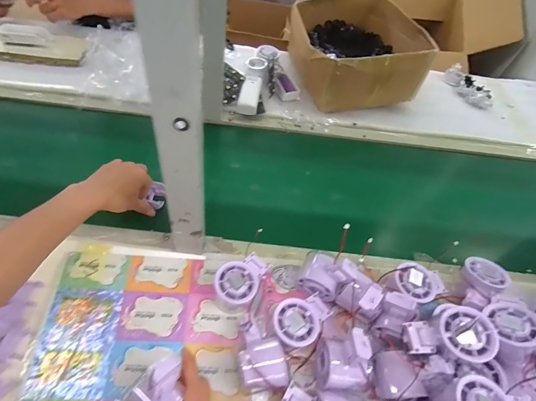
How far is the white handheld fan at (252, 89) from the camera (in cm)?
75.3
